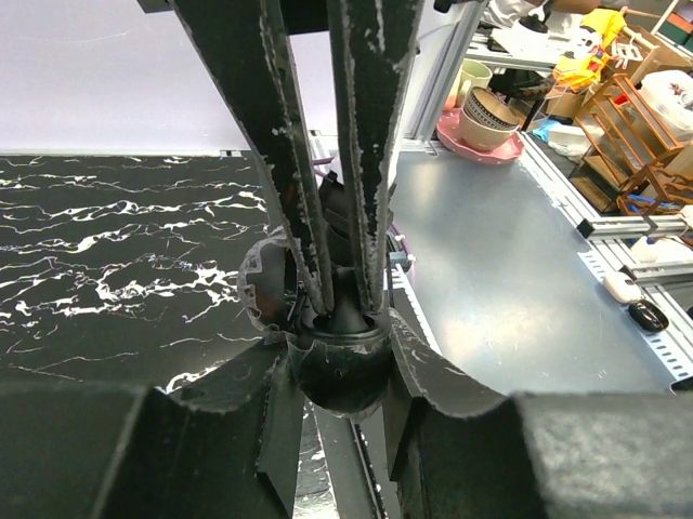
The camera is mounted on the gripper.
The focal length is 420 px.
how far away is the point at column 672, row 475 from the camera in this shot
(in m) Its depth is about 0.03 m.
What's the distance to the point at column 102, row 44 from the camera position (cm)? Around 58 cm.
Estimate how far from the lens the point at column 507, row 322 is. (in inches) It's about 23 in away.
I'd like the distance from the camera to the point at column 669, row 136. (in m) 2.21 m from the camera.
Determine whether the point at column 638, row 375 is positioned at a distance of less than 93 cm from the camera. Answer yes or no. yes
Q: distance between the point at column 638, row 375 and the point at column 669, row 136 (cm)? It comes to 225 cm.
